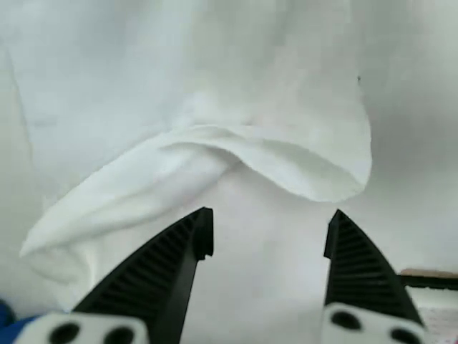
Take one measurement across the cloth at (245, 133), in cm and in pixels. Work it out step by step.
Physical size ≈ 18.6 cm
Opposite edges: (33, 154), (367, 122)
Size in the image = √((367 - 33)² + (154 - 122)²) = 336 px
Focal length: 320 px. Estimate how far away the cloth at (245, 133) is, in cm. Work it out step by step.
Depth = focal length × physical size / size in the image = 320 × 18.6 / 336 = 17.7 cm
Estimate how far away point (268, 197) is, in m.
0.201
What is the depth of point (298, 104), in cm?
17.5
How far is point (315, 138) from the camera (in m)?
0.181
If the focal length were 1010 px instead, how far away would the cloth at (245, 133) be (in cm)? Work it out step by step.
Depth = focal length × physical size / size in the image = 1010 × 18.6 / 336 = 55.9 cm
